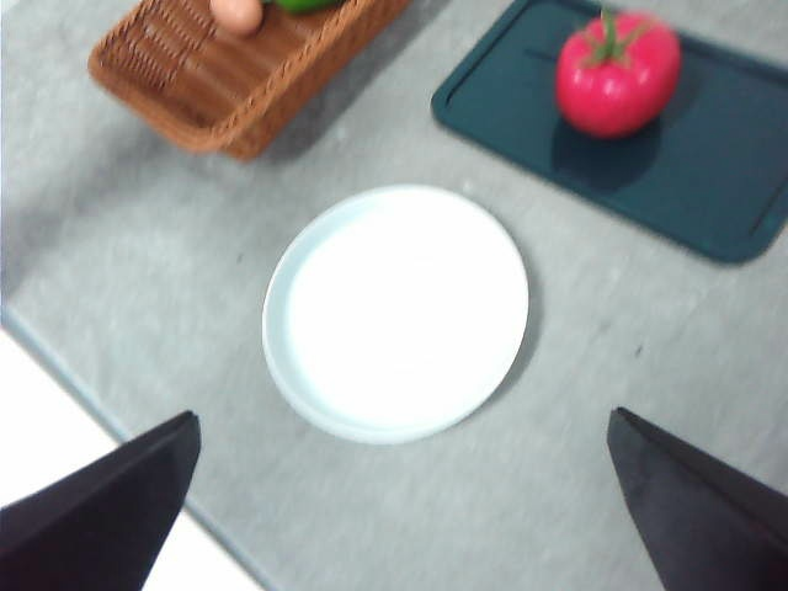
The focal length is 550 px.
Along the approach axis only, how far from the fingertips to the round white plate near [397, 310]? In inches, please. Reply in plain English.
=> 10.1in from the fingertips.
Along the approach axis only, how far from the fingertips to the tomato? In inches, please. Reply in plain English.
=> 11.0in from the fingertips.
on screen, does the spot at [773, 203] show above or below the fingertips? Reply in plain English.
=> The spot at [773, 203] appears above the fingertips in the photo.
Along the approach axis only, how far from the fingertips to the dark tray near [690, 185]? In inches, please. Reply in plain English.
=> 10.9in from the fingertips.
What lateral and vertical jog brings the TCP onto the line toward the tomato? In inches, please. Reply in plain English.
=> You'd go 5.4in to the right and 3.0in up.
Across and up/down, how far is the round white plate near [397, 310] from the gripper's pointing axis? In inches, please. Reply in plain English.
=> It's 0.2in to the left and 3.2in down in the gripper's frame.
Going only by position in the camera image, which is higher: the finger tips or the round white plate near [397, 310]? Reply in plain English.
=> In the camera image, the round white plate near [397, 310] appears higher than the finger tips.
